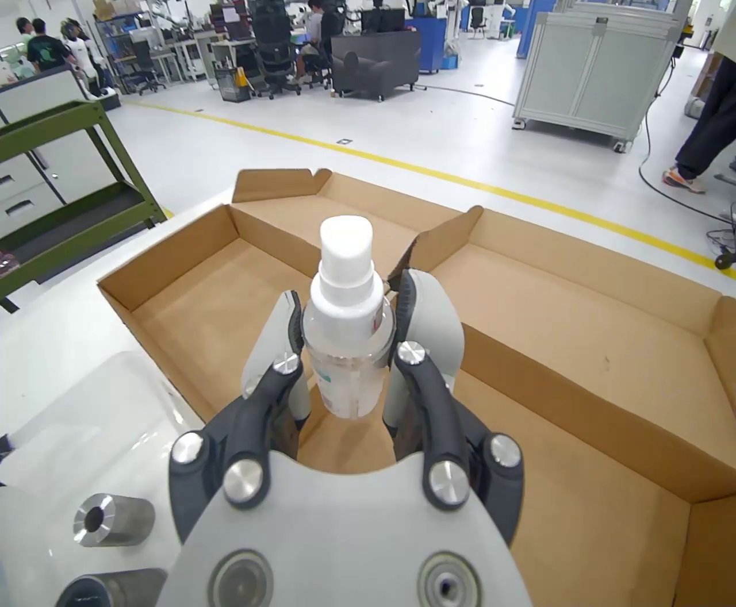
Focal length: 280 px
the metal sleeve at <112, 519> z distance from camera - 0.19 m
sensor-to-point <306, 29> distance - 3.37 m
greater camera distance (point <154, 178>, point <142, 331>) - point <154, 178>
point <330, 422> z distance from camera - 0.27 m
